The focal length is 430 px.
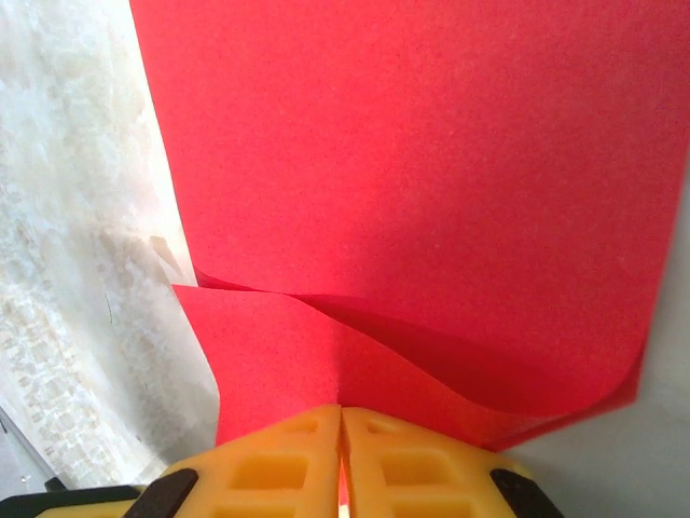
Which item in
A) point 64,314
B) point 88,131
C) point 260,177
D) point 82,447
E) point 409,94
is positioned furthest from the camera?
point 82,447

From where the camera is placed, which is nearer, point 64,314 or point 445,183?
point 445,183

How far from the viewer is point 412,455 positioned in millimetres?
70

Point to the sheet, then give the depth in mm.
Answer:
(431, 173), 60 mm

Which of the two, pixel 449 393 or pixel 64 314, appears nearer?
pixel 449 393

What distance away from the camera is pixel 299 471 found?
70 millimetres

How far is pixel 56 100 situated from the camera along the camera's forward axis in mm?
126

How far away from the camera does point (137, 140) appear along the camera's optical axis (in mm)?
105

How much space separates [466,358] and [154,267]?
9.2 cm

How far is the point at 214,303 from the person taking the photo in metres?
0.103

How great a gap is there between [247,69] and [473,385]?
2.61 inches

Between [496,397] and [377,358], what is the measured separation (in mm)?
21

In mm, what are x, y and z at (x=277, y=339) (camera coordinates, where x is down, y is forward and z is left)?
(16, 91, 15)

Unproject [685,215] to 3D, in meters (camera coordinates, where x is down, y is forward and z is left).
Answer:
(-0.005, 0.043, -0.035)

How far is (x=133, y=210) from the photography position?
0.118 meters

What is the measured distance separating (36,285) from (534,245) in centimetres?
23.3

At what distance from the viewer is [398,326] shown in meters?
0.071

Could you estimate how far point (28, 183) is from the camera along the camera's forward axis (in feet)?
0.542
